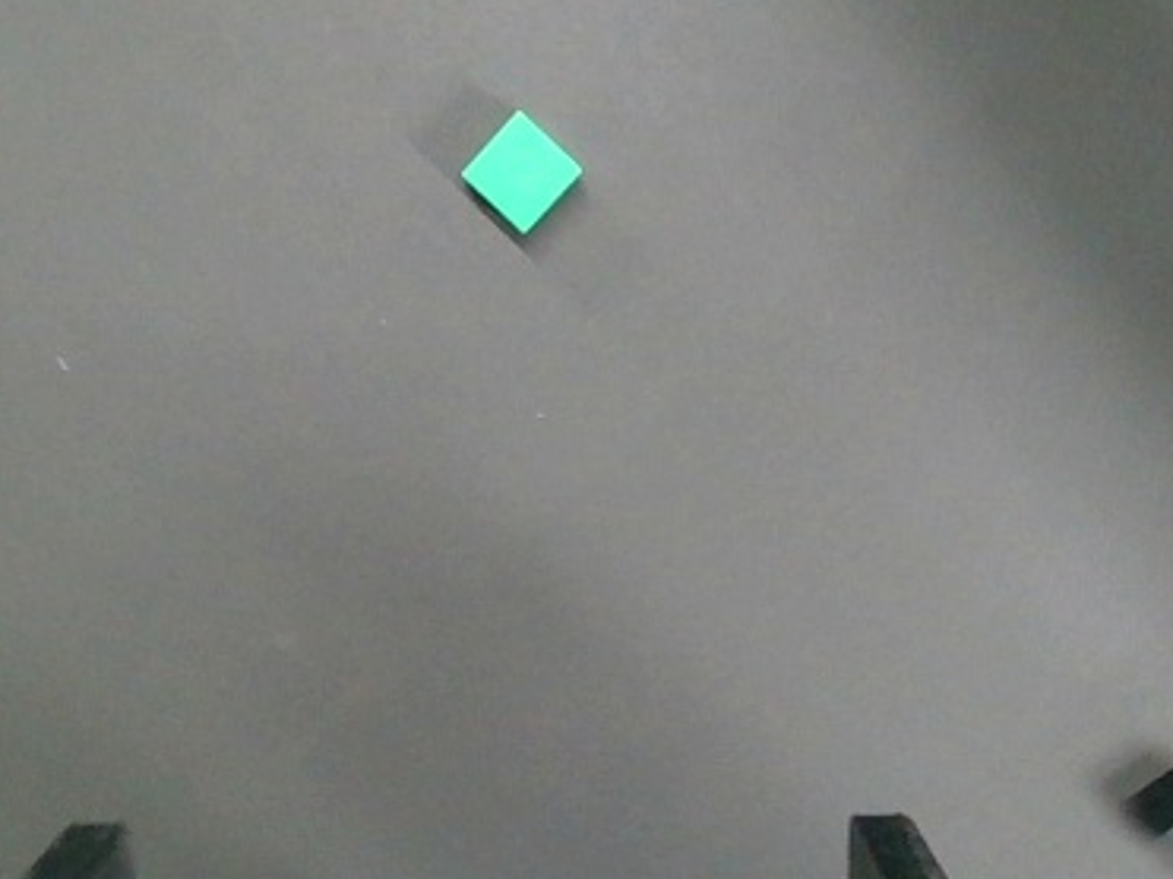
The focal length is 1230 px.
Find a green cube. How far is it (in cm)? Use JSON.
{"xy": [523, 172], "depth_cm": 51.9}
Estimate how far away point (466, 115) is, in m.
0.520
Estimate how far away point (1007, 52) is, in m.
0.522
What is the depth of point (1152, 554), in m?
0.577
